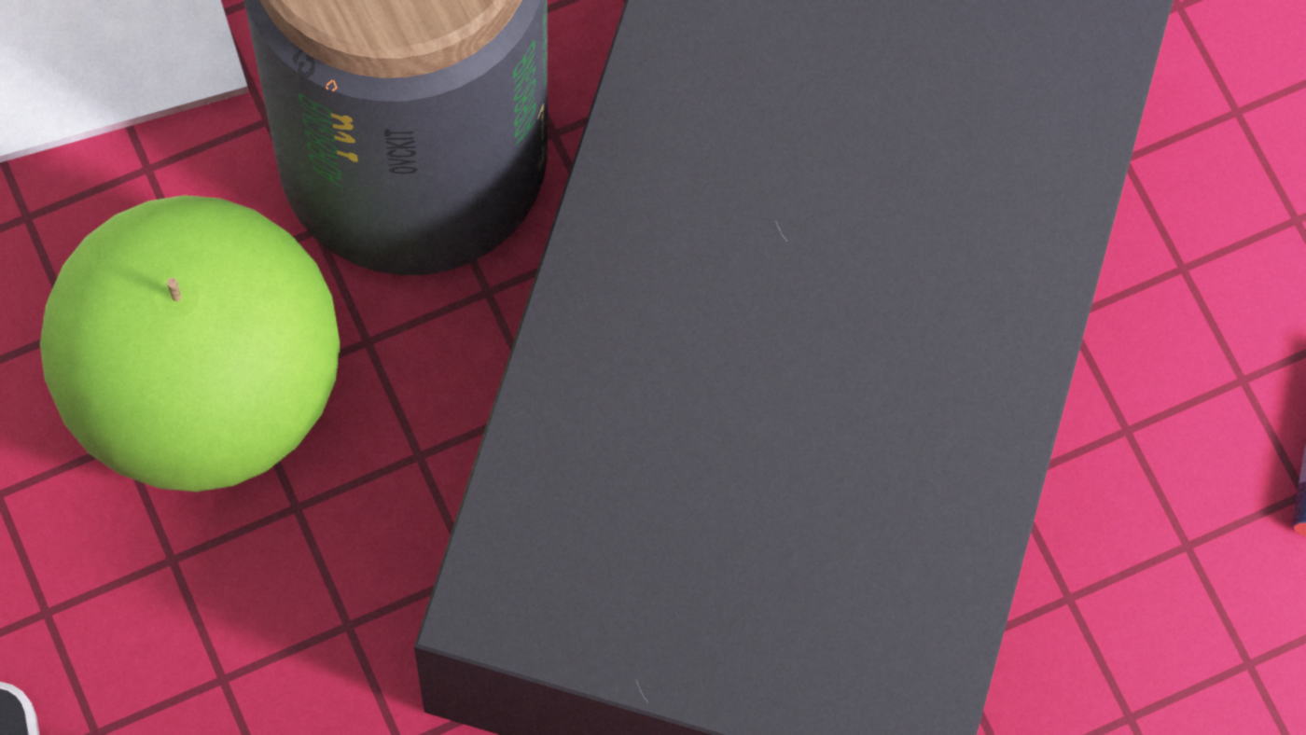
The point at (x=1038, y=290) sits 84 cm from the camera.
The point at (x=945, y=131) sits 85 cm from the camera.
The point at (x=450, y=688) sits 84 cm from the camera.
The point at (x=674, y=509) sits 82 cm from the camera.
